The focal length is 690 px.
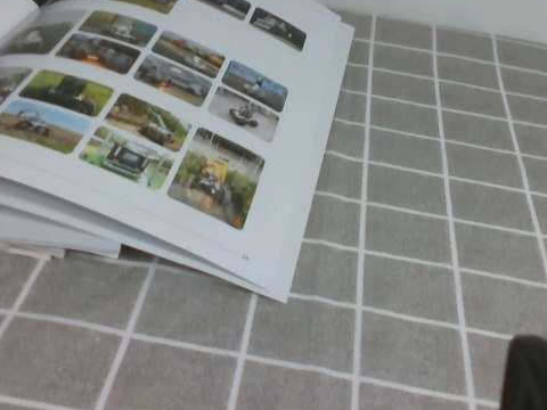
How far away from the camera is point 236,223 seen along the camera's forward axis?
331 millimetres

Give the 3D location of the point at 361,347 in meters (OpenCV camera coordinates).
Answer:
(0.038, 0.062, 0.301)

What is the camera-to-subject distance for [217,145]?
0.361m

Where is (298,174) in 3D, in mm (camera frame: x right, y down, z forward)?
(13, -17, 376)

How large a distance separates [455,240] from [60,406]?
0.211 meters

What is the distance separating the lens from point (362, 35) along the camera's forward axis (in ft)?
1.733

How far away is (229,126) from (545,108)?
0.242m

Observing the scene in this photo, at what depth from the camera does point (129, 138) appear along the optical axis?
0.339 m

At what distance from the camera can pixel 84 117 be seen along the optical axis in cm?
33.8

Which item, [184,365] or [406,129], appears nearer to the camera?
[184,365]

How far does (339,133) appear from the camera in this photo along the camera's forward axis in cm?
42.3

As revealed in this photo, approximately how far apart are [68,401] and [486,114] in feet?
1.083

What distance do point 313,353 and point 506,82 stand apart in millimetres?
302

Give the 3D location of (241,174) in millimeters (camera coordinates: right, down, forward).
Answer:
(-17, -16, 355)

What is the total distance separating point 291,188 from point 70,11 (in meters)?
0.176

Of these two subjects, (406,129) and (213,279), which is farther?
(406,129)

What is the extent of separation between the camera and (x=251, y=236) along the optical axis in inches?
12.99

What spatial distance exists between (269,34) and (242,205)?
16.3cm

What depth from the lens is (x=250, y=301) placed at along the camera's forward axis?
12.25 inches

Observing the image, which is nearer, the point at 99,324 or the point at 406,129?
the point at 99,324

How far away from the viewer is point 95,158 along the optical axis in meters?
0.321
